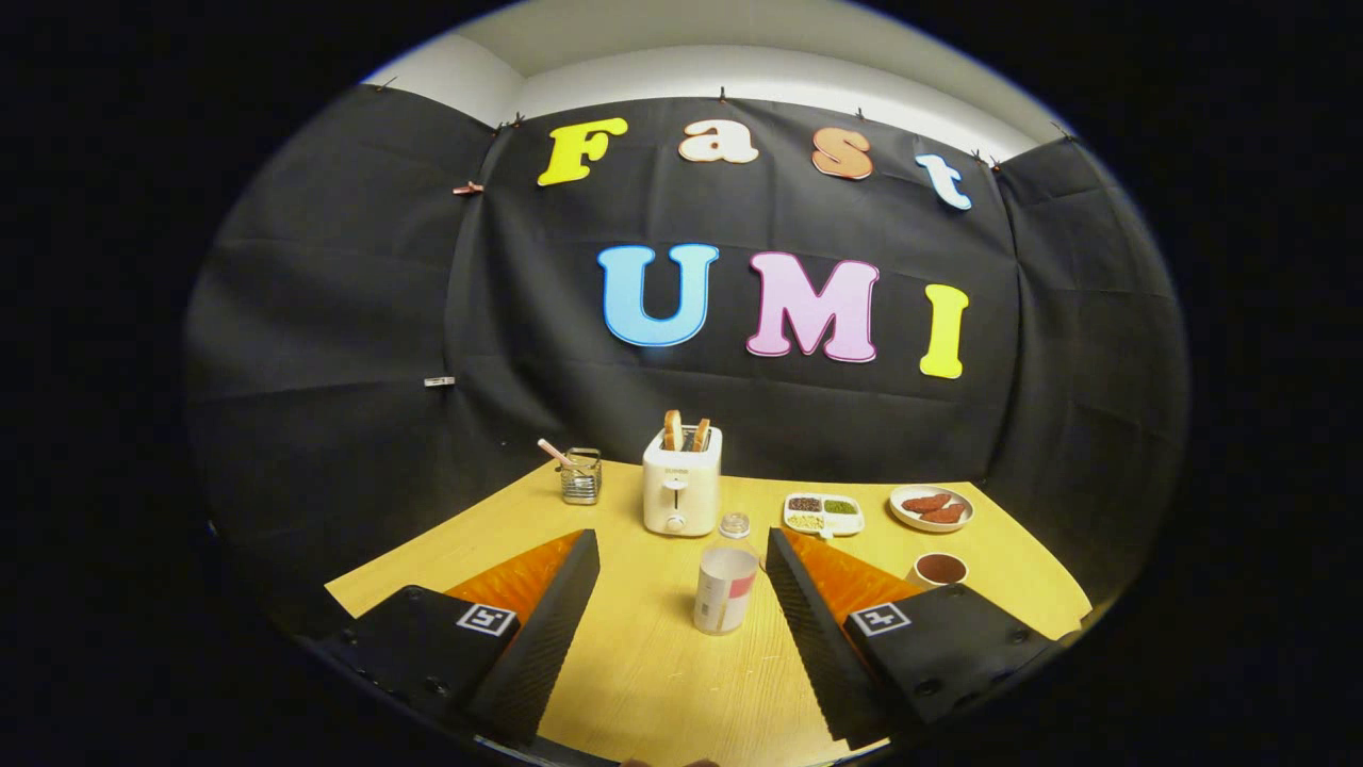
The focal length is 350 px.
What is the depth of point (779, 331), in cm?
86.5
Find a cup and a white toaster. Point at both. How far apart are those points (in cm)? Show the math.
Cup: at (939, 568), depth ~ 31.3 cm
White toaster: at (678, 470), depth ~ 55.8 cm
Offset in the image plane ~ 36.4 cm
Depth offset = 55.8 - 31.3 = 24.5 cm
Straight-line distance = sqrt(offset in the image plane**2 + depth offset**2) = sqrt(36.4**2 + 24.5**2) = 43.9 cm
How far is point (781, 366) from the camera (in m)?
0.878
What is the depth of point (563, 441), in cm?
96.4
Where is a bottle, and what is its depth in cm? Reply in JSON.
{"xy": [731, 560], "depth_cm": 31.0}
